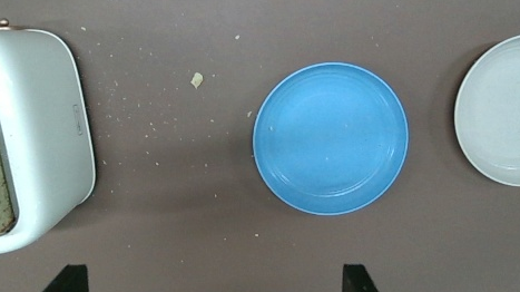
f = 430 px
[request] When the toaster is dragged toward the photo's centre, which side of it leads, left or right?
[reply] right
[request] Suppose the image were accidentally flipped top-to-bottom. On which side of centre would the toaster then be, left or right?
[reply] left
